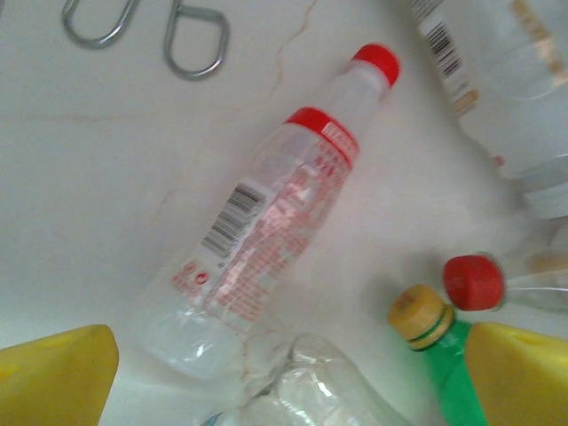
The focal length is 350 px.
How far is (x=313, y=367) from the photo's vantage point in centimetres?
17.2

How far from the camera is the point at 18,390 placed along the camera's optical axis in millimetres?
63

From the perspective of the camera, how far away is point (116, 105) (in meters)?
0.22

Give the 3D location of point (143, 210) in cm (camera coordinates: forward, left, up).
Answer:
(21.4, 8.7, 0.1)

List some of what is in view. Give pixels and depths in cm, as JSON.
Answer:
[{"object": "red-capped bottle", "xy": [284, 222], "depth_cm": 16.4}]

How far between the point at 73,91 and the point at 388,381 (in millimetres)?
266

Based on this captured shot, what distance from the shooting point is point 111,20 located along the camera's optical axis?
22.1cm

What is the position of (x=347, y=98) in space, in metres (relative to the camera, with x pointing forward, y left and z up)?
(0.191, -0.035, 0.062)

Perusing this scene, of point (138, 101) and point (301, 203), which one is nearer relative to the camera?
point (301, 203)

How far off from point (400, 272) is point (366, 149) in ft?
0.27

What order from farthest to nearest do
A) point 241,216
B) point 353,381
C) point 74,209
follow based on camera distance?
point 74,209 > point 353,381 > point 241,216

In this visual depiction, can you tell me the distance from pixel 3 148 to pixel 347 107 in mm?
209

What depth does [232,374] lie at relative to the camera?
8.23 inches

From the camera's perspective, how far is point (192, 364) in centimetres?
15.4

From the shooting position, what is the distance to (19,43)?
0.22 meters

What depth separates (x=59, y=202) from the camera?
212 mm

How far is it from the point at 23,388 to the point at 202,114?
183mm

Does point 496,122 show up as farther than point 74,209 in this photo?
No
